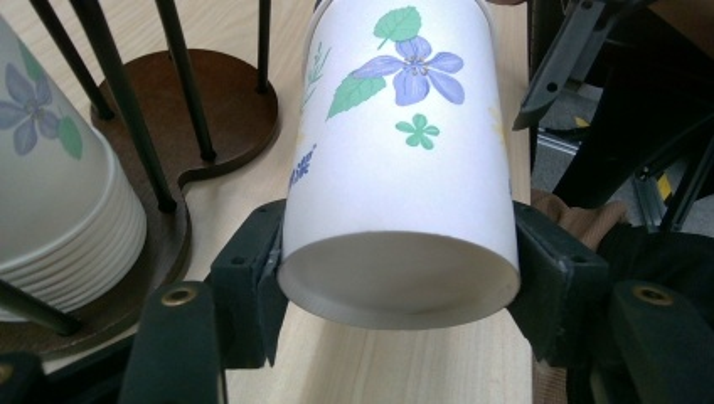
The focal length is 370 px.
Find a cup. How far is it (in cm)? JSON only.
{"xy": [399, 255], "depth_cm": 6.4}
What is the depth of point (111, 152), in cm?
14.1
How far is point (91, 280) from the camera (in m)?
0.143
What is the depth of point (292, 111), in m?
0.253
